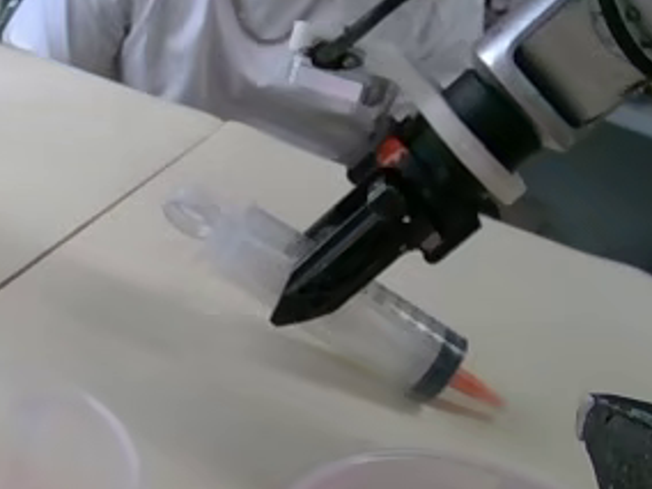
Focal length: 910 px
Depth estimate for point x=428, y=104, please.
Roughly 39.4 cm from the viewpoint.
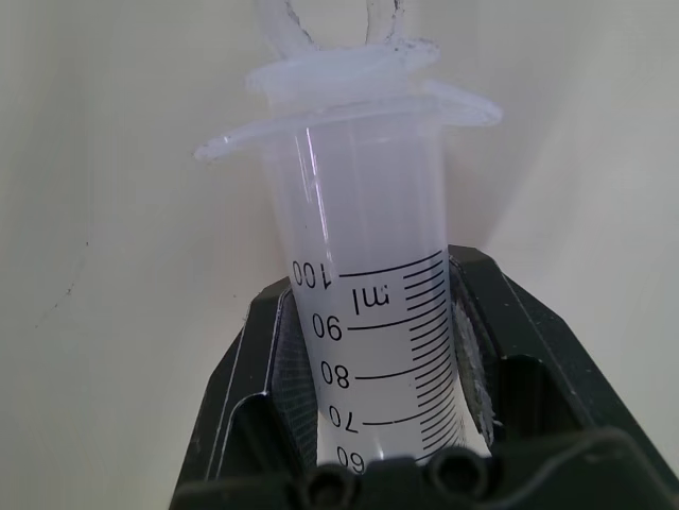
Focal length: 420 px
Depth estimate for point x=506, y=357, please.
Roughly 6.2 cm from the viewpoint.
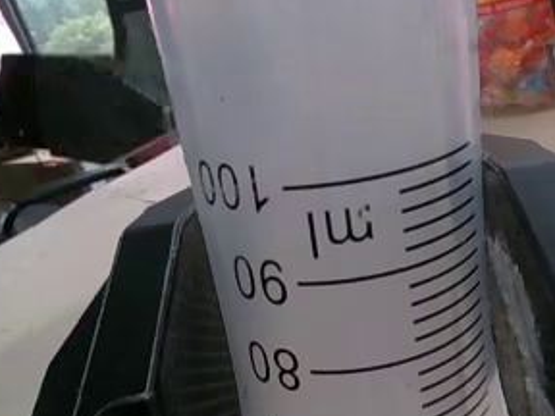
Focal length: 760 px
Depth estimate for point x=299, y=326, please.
Roughly 7.9 cm from the viewpoint.
